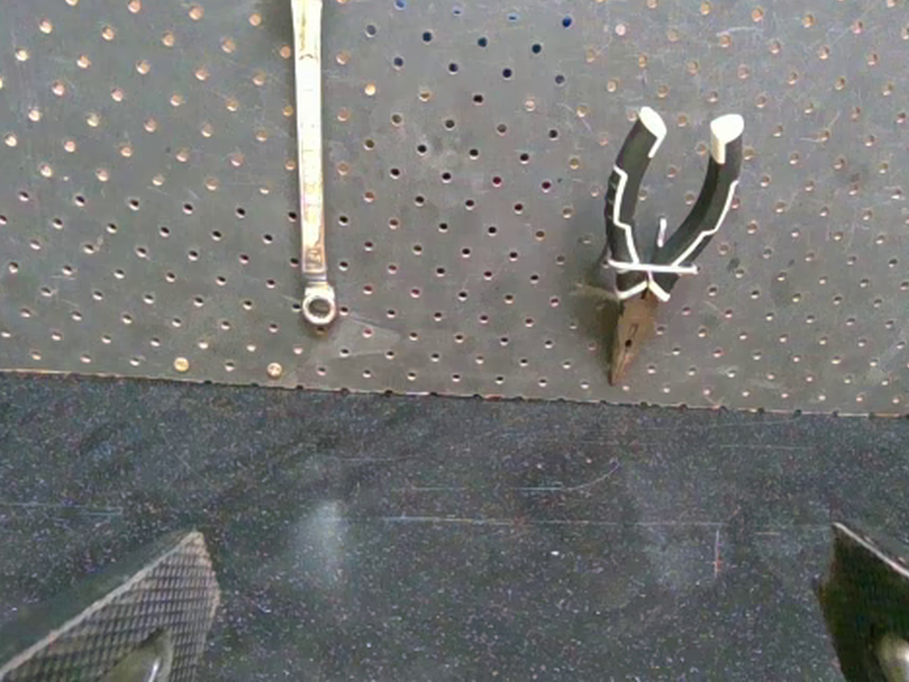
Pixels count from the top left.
In the left-right direction, the pliers is displaced from the claw by 6.1cm right.
In the left-right direction, the wrench is displaced from the claw by 10.5cm left.
In image space, the end effector points at the wrench after moving up.
